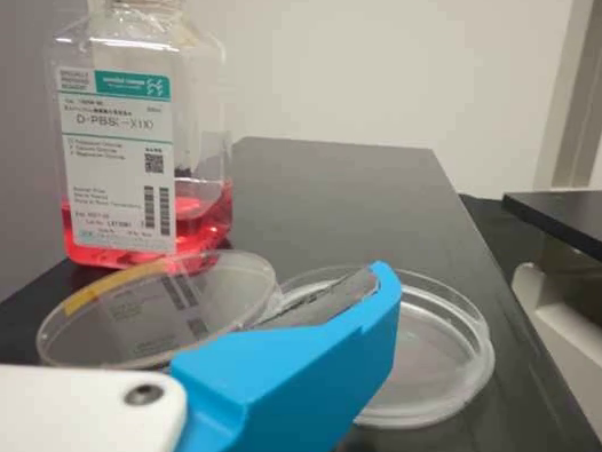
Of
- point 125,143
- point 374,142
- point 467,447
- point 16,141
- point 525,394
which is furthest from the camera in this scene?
point 374,142

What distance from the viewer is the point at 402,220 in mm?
369

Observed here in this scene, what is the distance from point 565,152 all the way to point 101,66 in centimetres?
34.7

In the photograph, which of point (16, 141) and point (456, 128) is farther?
point (456, 128)

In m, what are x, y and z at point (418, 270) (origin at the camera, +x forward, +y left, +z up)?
(0.287, -0.068, -0.026)

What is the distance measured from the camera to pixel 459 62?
3.256 feet

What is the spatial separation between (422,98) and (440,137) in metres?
0.091

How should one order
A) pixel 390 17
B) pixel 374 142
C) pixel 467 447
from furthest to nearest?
pixel 374 142
pixel 390 17
pixel 467 447

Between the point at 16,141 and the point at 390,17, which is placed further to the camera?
the point at 390,17

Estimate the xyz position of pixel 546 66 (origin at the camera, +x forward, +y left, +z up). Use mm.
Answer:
(965, -488, 317)

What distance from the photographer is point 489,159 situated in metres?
1.048

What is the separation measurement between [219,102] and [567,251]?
0.907 ft

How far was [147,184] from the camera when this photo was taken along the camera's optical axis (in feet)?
0.828

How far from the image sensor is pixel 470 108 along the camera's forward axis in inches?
40.14

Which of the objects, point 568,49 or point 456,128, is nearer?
point 568,49

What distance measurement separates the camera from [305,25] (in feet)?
3.365

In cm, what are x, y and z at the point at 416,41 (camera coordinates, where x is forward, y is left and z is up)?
(99.4, -23.4, 37.5)

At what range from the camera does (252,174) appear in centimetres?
47.5

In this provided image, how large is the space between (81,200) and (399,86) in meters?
0.881

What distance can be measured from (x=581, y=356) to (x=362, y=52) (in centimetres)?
82.5

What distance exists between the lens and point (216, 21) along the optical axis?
106.2 cm

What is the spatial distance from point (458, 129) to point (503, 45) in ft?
0.602

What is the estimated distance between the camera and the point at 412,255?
306 millimetres
